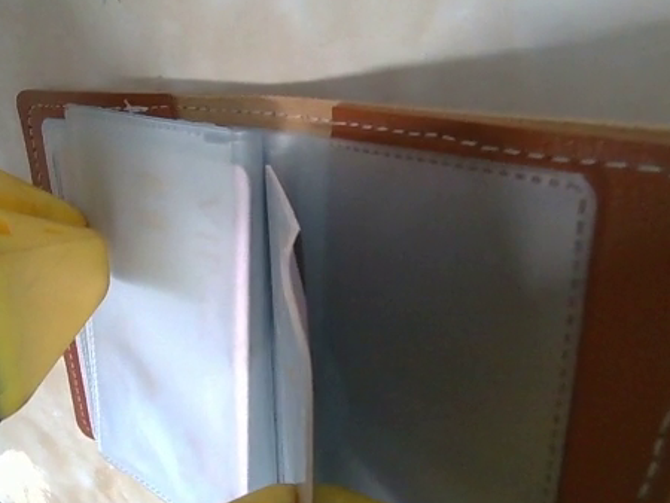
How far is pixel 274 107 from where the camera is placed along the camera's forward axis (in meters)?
0.108

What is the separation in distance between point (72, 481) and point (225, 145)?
0.165 metres

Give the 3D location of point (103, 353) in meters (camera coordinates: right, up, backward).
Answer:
(-0.061, -0.027, -0.149)

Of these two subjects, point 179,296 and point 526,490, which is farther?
point 179,296

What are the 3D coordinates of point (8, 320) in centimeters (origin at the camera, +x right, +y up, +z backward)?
(-5.8, -1.2, -9.9)

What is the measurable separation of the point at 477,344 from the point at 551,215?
24 mm

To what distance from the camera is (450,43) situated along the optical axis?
0.290 ft

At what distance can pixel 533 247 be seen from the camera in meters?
0.088

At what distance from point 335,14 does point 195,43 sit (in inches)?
1.28

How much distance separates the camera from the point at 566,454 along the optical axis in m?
0.093

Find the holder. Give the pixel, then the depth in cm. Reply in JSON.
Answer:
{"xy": [658, 375], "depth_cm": 8.3}

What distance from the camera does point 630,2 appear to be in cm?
7.5

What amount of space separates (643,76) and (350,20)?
0.044 m

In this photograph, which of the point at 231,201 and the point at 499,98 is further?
the point at 231,201

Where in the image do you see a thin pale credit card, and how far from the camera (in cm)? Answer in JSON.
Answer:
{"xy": [288, 316], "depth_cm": 10.3}

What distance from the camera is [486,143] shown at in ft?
0.290

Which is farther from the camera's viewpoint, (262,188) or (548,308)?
(262,188)

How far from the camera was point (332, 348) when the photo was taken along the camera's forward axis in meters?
0.113

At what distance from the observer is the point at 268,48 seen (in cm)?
10.6
